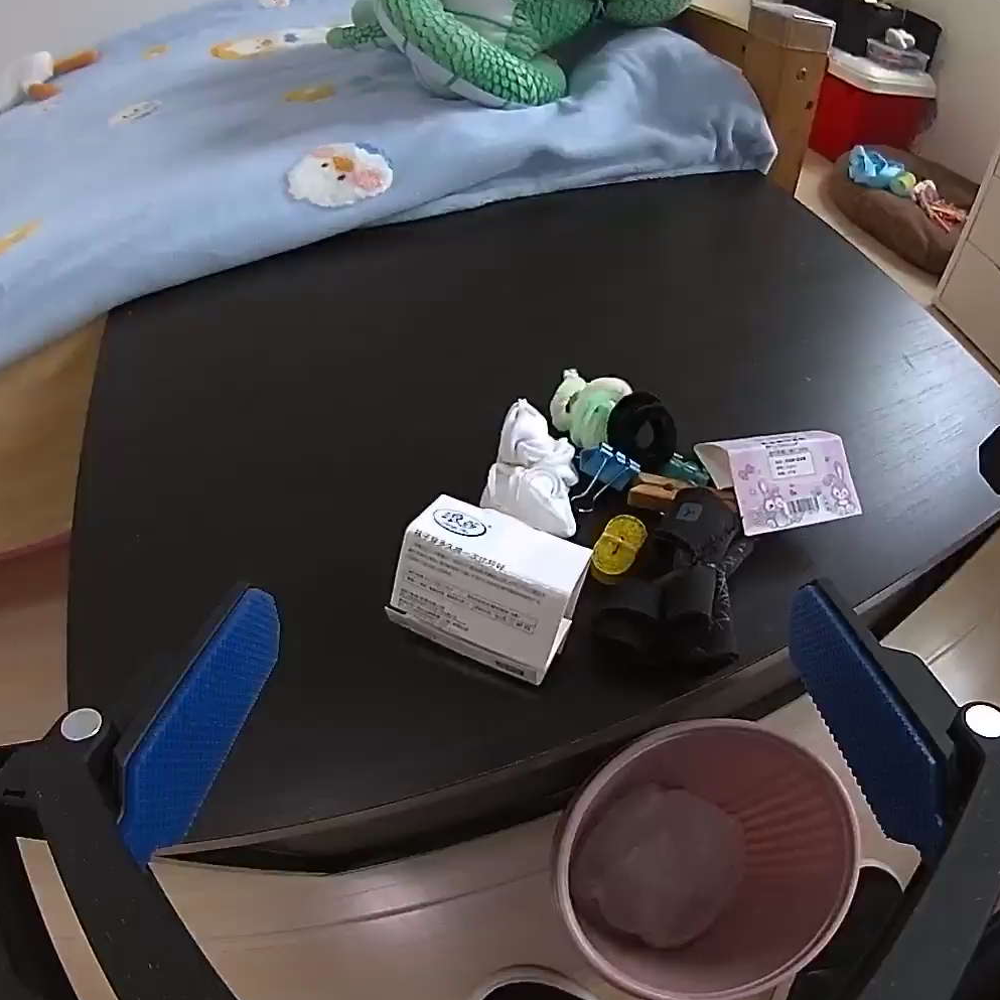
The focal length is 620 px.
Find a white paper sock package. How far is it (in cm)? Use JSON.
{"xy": [484, 584], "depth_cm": 21.4}
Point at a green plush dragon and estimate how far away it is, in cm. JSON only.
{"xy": [478, 16], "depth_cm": 48.2}
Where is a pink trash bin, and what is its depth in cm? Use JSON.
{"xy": [787, 798], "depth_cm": 38.6}
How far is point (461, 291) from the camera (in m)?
0.40
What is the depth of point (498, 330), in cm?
37.3
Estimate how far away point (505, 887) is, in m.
0.46
